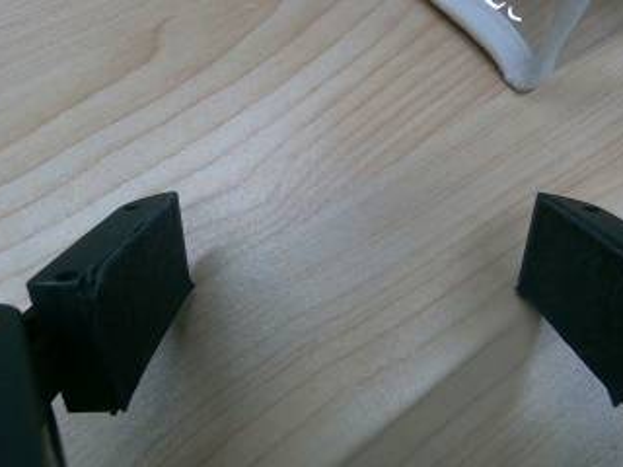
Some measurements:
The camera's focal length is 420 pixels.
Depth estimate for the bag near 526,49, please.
0.130 metres
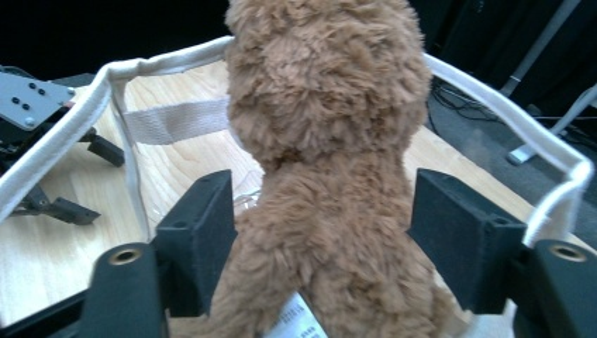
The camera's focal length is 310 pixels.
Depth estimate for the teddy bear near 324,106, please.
0.143 metres
